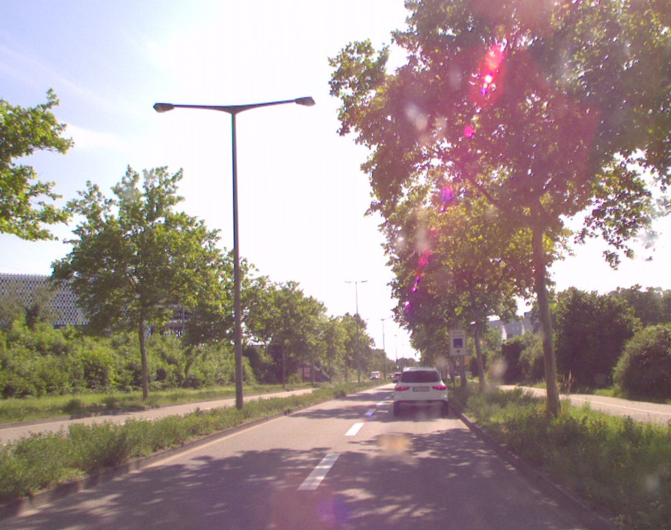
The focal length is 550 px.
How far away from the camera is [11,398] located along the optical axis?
34.4 metres

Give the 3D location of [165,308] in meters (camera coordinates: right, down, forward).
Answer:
(-10.27, 2.72, 34.60)

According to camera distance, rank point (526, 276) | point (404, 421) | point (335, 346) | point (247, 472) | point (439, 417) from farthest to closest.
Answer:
point (335, 346) → point (526, 276) → point (439, 417) → point (404, 421) → point (247, 472)

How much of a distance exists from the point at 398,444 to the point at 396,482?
151 inches

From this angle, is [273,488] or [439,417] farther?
[439,417]

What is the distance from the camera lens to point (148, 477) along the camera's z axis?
7962mm

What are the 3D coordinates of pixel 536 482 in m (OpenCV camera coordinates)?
(2.61, 2.75, 6.53)

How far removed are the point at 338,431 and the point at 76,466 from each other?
687cm

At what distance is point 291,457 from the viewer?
9.37 m

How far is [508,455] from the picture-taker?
334 inches

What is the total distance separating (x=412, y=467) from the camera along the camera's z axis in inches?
315

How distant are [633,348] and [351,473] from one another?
20268mm

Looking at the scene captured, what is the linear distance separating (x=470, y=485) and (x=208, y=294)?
26.3 metres

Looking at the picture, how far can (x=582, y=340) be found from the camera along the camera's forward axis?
1271 inches

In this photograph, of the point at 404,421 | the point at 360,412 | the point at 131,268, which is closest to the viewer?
the point at 404,421

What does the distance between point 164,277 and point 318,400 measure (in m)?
9.26

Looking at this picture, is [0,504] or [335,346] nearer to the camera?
[0,504]

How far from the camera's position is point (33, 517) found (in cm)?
576

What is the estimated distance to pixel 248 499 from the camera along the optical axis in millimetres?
6220

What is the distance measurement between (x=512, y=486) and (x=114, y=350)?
5362 cm

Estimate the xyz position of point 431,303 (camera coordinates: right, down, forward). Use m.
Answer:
(6.82, 2.67, 38.33)

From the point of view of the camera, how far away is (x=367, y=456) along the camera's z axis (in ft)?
29.9
